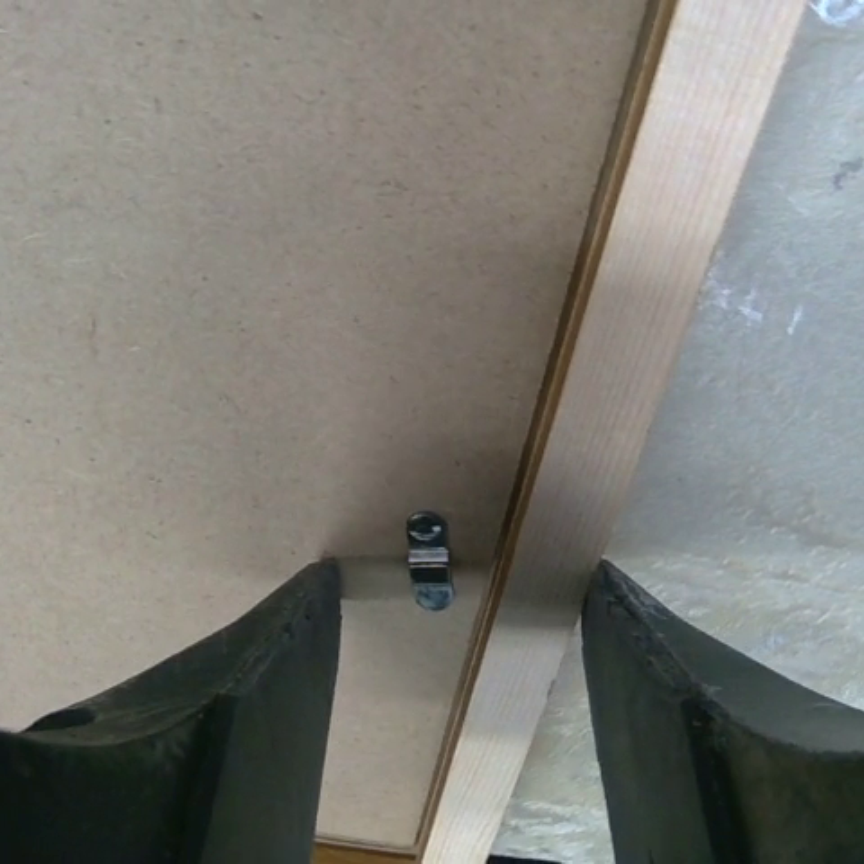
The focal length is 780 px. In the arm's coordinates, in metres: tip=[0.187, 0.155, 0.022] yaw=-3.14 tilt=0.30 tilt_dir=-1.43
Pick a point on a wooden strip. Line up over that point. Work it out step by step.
Wooden strip: at (713, 45)
Where the gripper would land: (462, 574)
Gap right in the picture: about 0.033 m
Gap up in the picture: about 0.091 m
Picture right, in the arm's axes = (cos(yaw), sin(yaw)) = (cos(-3.14), sin(-3.14)) = (-1.000, -0.002)
Picture up, in the arm's axes = (-sin(yaw), cos(yaw)) = (0.002, -1.000)
Move = gap right * picture right + gap up * picture up = 0.033 * (-1.000, -0.002) + 0.091 * (0.002, -1.000) = (-0.033, -0.091) m
New position = tip + move = (0.187, 0.155) + (-0.033, -0.091) = (0.154, 0.064) m
Distance to move = sqrt((-0.033)^2 + (-0.091)^2) = 0.097 m
Lined up before moving (within 0.02 m)? 0.097 >= 0.02, so no
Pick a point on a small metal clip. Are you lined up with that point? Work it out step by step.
Small metal clip: at (427, 526)
Where the gripper would land: (462, 574)
Gap right in the picture: about -0.006 m
Gap up in the picture: about 0.011 m
Picture right, in the arm's axes = (cos(yaw), sin(yaw)) = (cos(-3.14), sin(-3.14)) = (-1.000, -0.002)
Picture up, in the arm's axes = (-sin(yaw), cos(yaw)) = (0.002, -1.000)
Move = gap right * picture right + gap up * picture up = -0.006 * (-1.000, -0.002) + 0.011 * (0.002, -1.000) = (0.006, -0.011) m
New position = tip + move = (0.187, 0.155) + (0.006, -0.011) = (0.193, 0.144) m
Distance to move = sqrt(0.006^2 + (-0.011)^2) = 0.013 m
Lined up (within 0.02 m)? 0.013 < 0.02, so yes
